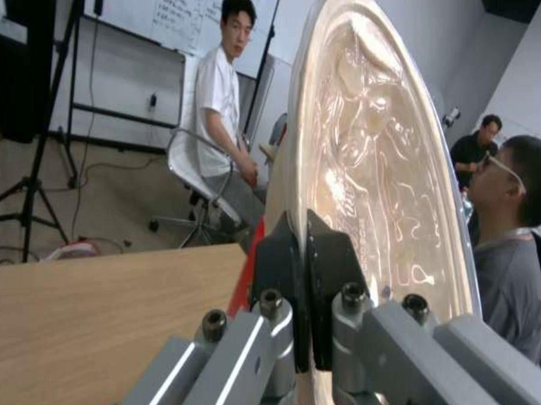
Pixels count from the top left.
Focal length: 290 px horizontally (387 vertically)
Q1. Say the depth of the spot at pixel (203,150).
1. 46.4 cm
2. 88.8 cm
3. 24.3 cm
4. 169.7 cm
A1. 4. 169.7 cm

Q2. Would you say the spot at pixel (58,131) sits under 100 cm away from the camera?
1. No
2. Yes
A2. 1. No

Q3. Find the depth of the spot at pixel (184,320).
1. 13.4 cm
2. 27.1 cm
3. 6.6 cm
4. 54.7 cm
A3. 4. 54.7 cm

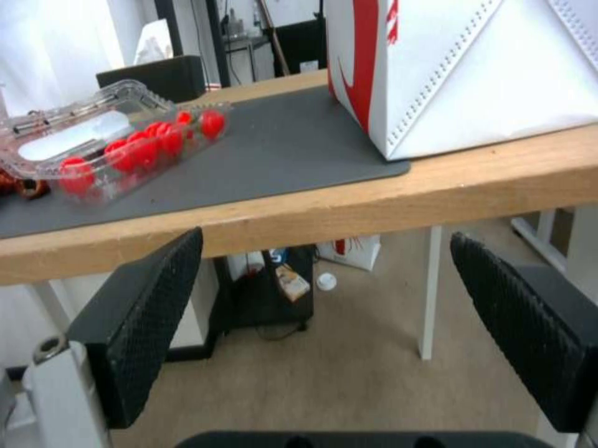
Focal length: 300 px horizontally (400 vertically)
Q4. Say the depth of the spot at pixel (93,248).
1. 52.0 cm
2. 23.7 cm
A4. 2. 23.7 cm

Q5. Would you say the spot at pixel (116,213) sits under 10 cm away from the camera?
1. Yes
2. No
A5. 2. No

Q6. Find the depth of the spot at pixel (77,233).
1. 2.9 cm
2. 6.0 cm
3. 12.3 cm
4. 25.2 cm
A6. 4. 25.2 cm

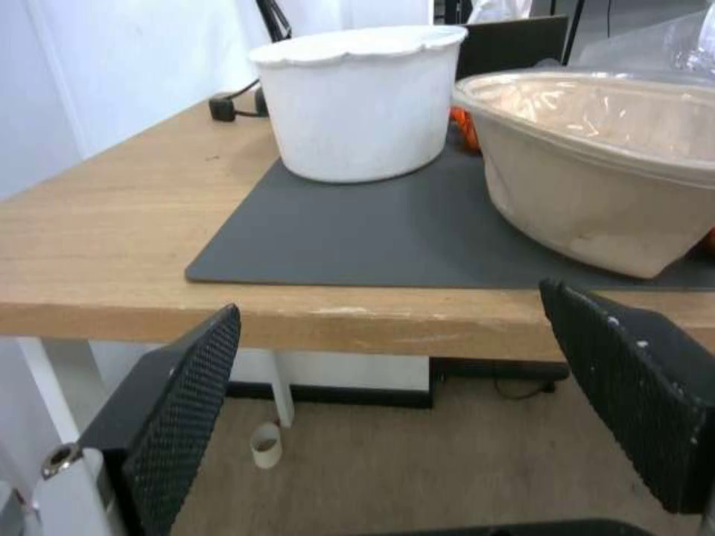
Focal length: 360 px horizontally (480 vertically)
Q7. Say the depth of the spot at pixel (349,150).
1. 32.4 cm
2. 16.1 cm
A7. 1. 32.4 cm

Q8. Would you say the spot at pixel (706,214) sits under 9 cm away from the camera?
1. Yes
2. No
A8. 2. No

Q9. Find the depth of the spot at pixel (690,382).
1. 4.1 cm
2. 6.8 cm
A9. 2. 6.8 cm

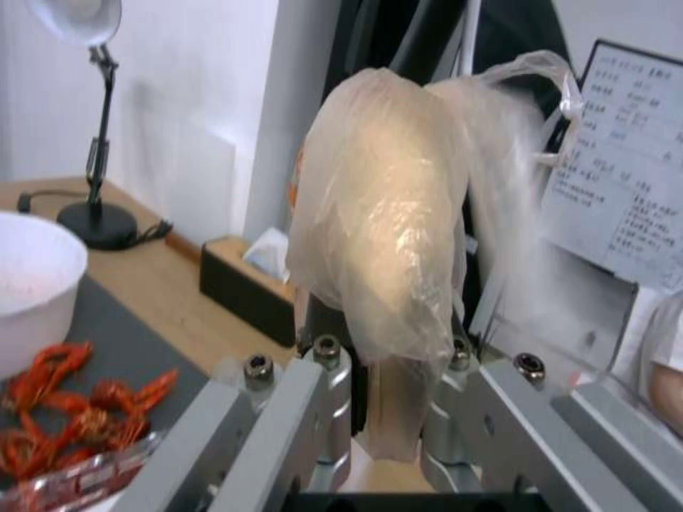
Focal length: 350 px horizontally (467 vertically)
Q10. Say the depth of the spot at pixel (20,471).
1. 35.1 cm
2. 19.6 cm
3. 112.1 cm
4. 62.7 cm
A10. 1. 35.1 cm

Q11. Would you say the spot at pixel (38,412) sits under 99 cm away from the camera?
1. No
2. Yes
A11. 2. Yes

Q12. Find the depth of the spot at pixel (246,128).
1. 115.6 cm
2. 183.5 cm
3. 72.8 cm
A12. 3. 72.8 cm

